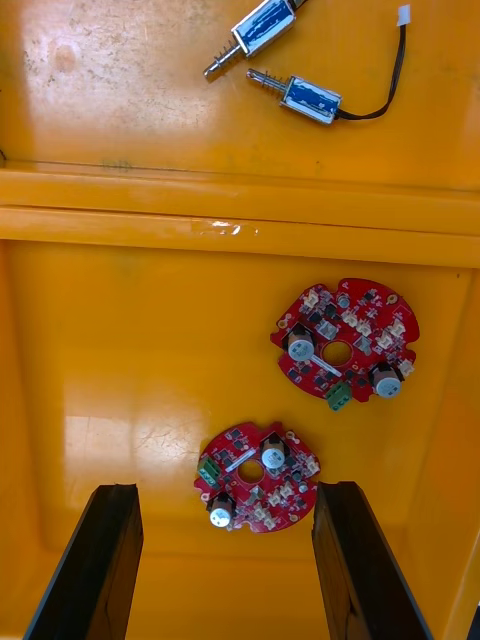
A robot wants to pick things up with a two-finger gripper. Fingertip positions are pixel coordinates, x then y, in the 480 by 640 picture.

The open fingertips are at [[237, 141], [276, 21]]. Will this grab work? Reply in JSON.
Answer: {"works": false, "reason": "blocked"}

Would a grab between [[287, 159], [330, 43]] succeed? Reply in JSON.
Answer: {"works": true}

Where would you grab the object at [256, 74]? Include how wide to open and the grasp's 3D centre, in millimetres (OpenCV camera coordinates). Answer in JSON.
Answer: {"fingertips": [[277, 129], [304, 59]], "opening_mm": 37, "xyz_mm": [34, -120, 217]}

